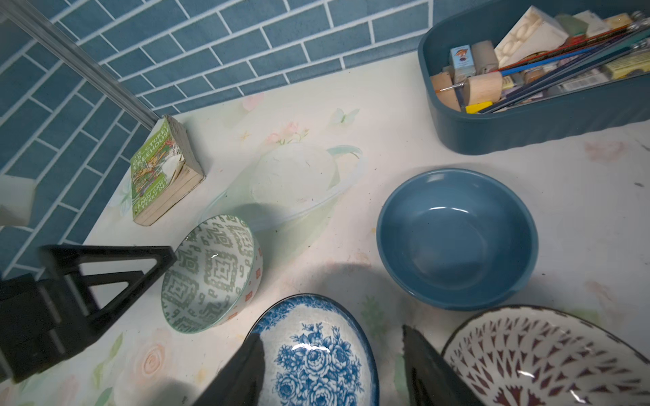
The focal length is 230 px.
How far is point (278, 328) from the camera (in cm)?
20.7
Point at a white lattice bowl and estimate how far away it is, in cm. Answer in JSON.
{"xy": [529, 356], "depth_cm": 15.5}
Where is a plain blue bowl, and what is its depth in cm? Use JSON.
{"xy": [457, 231], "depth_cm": 22.3}
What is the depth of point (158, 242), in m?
0.385
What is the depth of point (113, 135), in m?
0.555
